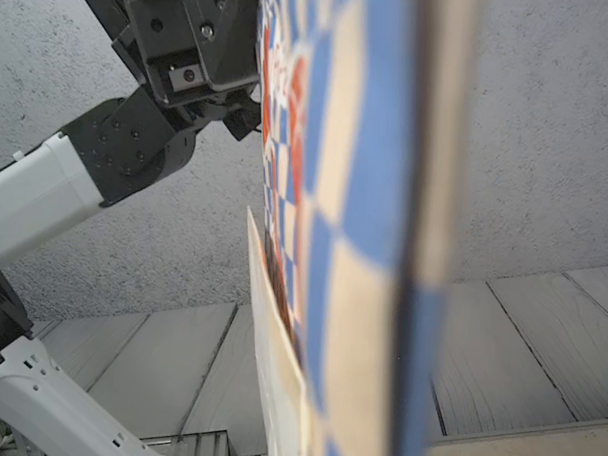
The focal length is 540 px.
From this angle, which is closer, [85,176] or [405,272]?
[405,272]

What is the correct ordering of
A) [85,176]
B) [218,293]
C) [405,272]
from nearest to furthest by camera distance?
1. [405,272]
2. [85,176]
3. [218,293]

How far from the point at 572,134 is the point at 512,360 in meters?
0.31

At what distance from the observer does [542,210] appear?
0.78m

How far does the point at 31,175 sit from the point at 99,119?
0.231 ft

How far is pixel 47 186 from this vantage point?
42.1 cm

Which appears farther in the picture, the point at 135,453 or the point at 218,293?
the point at 218,293

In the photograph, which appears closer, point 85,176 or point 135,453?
point 85,176

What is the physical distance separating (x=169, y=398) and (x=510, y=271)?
1.781 feet

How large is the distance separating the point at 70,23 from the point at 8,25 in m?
0.07

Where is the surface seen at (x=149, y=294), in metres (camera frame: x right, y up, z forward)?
(-0.213, -0.092, 0.764)

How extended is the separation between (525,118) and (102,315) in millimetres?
627

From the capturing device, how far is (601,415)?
0.83 metres

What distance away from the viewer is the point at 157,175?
1.329 ft

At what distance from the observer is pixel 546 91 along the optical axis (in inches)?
28.90

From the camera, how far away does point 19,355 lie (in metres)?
0.47

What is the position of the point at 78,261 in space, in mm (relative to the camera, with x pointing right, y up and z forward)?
(-299, -48, 749)

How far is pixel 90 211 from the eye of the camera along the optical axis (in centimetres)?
42.7

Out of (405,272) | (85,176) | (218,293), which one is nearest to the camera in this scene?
(405,272)

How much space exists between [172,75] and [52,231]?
6.65 inches

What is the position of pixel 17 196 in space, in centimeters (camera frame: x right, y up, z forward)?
(-21.1, 1.7, 42.5)

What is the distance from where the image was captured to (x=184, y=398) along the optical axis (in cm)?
80.7

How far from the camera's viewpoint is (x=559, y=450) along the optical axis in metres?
0.73
